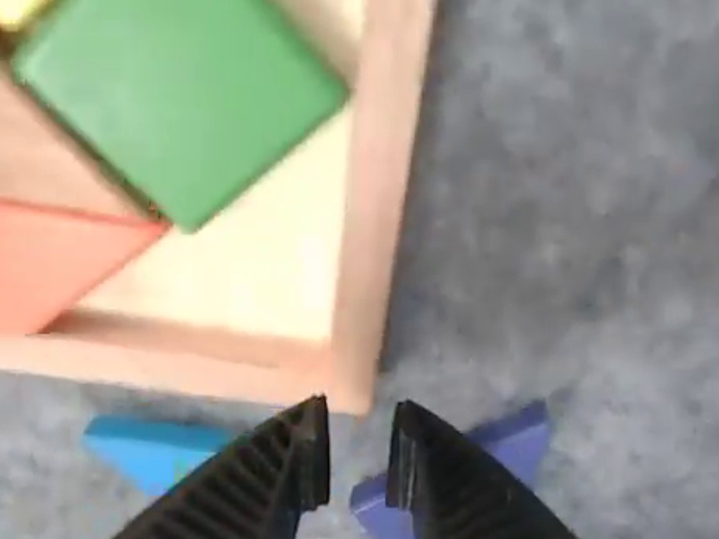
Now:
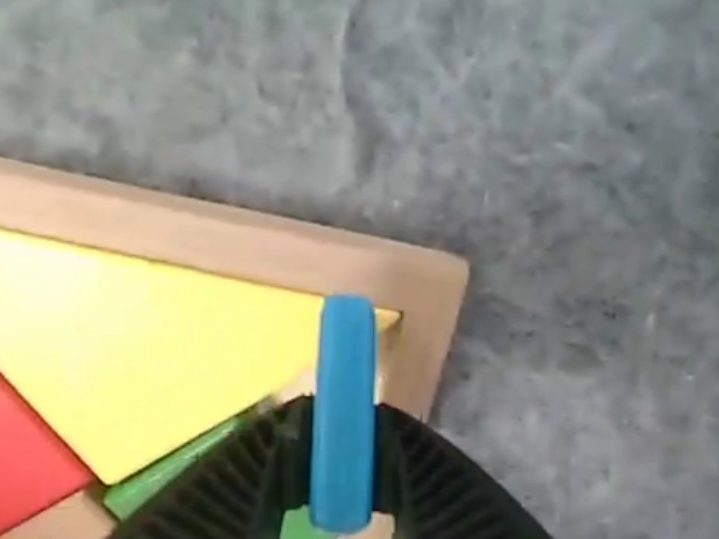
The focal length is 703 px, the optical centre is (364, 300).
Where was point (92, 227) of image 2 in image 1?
out of view
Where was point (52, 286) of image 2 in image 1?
out of view
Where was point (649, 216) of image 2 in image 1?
out of view
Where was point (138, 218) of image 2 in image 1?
out of view
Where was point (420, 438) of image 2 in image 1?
on the gripper
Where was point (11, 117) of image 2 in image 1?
out of view
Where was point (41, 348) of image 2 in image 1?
out of view
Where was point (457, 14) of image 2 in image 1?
out of view
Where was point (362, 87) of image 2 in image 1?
out of view
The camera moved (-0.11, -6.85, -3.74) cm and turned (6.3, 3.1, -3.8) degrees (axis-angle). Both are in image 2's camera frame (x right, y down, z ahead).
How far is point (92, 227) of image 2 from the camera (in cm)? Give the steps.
Same point in image 1: out of view, so can't triangulate
Depth ≈ 12.8 cm
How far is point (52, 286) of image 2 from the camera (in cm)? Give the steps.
Same point in image 1: out of view, so can't triangulate
Depth ≈ 13.2 cm
